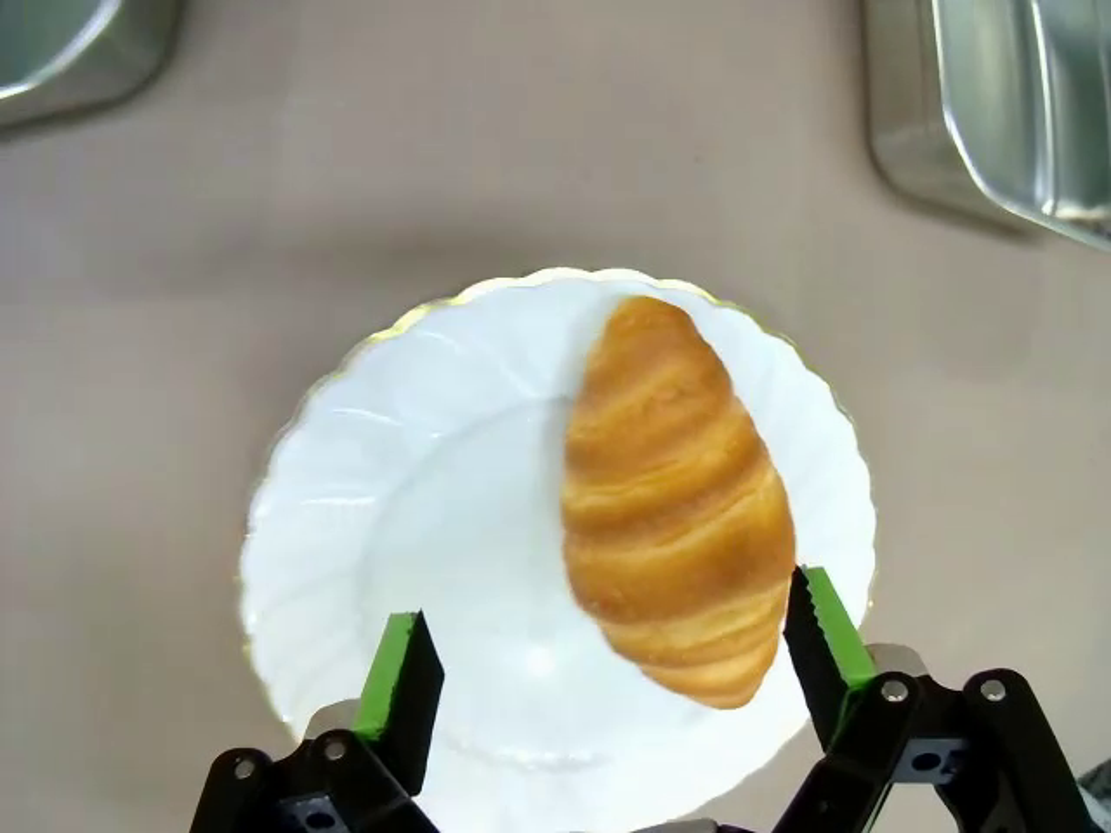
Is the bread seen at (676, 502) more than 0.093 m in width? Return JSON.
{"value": false}
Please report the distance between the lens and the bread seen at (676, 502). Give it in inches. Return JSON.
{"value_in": 6.3}
